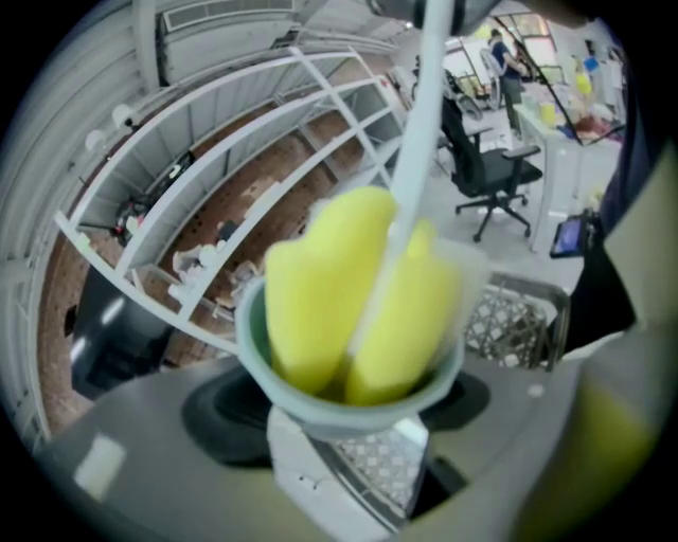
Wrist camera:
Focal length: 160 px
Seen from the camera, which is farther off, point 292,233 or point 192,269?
point 292,233

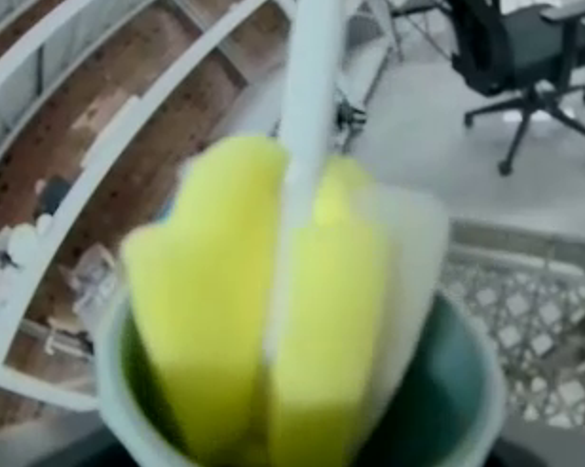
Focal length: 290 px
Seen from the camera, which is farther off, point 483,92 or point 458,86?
point 458,86

